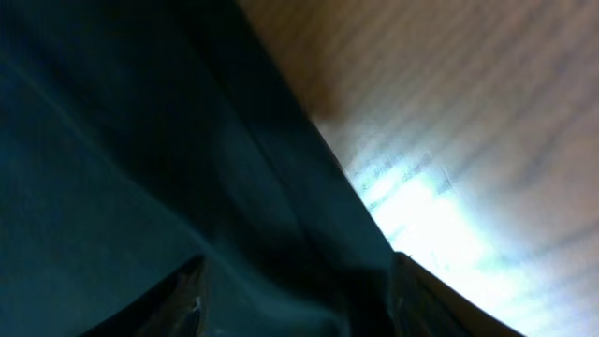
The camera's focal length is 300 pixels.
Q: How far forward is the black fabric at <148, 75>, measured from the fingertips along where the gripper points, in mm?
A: roughly 39 mm
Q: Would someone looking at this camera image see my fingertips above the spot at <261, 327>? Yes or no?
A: yes
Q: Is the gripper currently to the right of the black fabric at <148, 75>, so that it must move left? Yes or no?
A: yes
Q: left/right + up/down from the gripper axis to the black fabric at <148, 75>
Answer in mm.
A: 53 mm to the left, 56 mm up
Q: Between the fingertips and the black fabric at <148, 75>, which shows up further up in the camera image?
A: the black fabric at <148, 75>
